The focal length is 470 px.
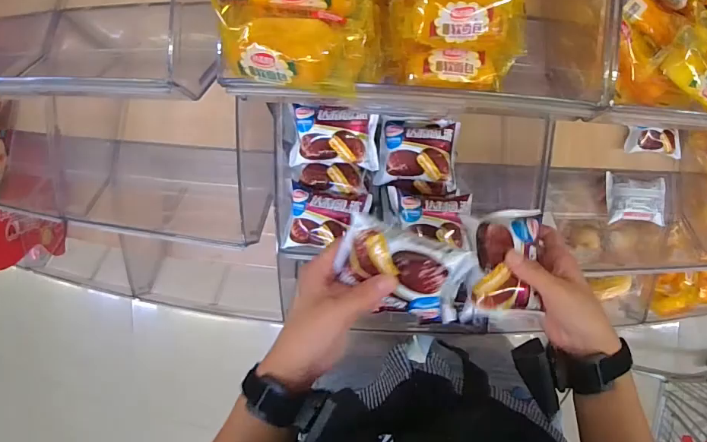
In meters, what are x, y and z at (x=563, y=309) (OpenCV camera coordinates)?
(0.168, 0.078, 0.354)

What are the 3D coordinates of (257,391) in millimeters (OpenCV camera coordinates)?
(-79, 133, 343)

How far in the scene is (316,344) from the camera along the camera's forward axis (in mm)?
354

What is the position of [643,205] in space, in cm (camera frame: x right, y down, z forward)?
(41.9, -1.0, 58.9)

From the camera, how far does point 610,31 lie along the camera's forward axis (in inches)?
11.45

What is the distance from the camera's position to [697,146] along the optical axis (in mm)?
589

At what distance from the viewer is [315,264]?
1.223ft

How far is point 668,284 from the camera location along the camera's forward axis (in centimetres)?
76.1

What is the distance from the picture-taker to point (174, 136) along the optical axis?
71.6 centimetres

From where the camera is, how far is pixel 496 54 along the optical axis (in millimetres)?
351

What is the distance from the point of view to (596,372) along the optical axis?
1.097ft

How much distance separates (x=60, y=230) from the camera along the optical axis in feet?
2.919
